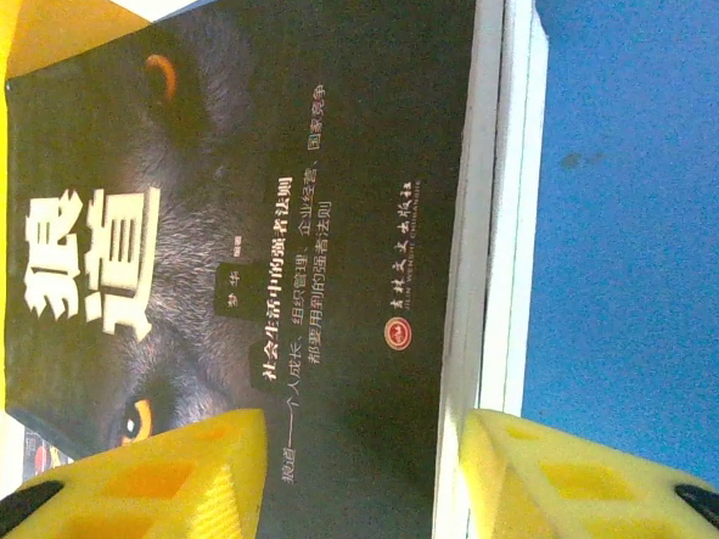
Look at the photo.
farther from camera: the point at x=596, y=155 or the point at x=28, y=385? point at x=28, y=385
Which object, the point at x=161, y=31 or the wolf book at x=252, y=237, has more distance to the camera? point at x=161, y=31
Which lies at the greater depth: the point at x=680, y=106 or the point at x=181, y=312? point at x=181, y=312
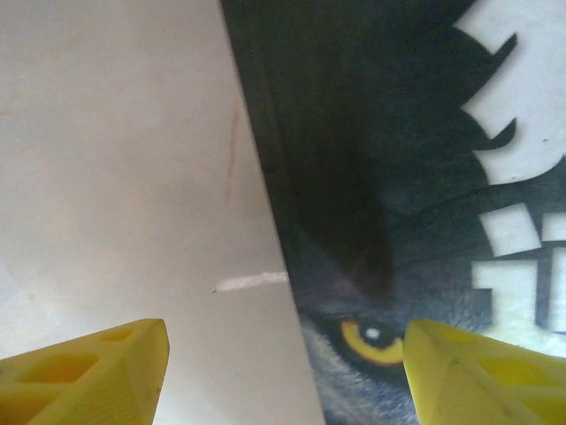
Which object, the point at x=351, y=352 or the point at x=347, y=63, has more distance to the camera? point at x=351, y=352
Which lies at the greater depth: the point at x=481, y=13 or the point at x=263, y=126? point at x=263, y=126
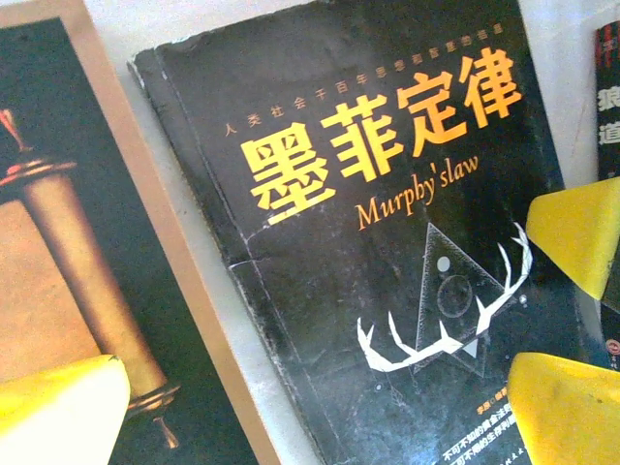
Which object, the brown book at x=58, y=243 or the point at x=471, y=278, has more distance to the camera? point at x=471, y=278
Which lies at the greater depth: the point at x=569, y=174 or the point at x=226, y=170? point at x=569, y=174
